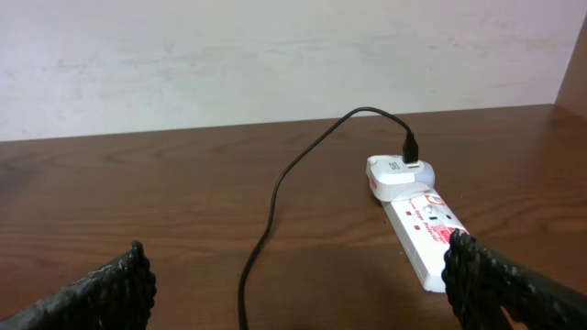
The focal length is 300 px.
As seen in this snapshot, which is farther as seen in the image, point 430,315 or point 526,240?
point 526,240

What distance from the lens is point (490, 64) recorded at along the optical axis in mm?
573

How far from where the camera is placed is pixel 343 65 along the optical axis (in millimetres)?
566

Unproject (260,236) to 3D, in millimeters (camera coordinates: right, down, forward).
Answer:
(-35, 83, 338)

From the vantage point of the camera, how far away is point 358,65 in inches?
22.33

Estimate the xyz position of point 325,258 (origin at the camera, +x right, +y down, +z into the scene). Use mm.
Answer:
(35, 98, 306)

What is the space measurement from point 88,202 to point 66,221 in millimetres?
41

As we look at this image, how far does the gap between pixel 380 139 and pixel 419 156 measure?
7.9cm

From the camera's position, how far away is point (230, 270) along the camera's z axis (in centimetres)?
30.0

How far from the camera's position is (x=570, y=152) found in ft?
1.483

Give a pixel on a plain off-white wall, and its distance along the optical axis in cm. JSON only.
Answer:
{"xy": [274, 55], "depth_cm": 55.3}

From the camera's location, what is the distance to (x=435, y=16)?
52.8 centimetres

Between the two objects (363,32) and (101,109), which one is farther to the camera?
(101,109)

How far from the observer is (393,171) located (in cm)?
33.2

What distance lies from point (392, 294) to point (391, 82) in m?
0.438

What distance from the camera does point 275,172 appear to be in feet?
1.489

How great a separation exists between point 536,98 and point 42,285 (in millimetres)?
862

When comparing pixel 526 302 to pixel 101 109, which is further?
pixel 101 109
